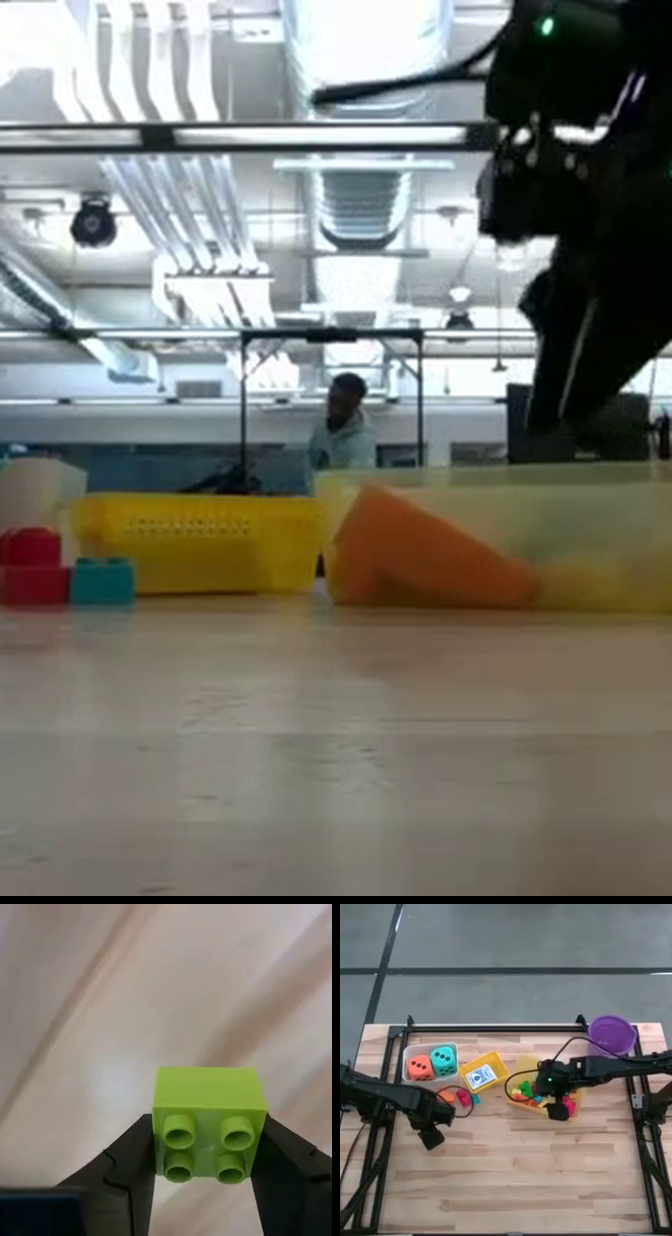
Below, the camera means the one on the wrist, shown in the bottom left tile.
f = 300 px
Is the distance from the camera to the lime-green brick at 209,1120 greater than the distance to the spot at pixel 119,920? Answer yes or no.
No
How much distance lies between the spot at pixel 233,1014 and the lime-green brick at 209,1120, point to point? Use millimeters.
53 mm
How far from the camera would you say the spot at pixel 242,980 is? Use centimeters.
11.2 cm
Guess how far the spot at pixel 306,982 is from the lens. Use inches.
4.4 in
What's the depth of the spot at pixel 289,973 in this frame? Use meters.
0.111 m
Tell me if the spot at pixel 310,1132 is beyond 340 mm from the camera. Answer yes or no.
No
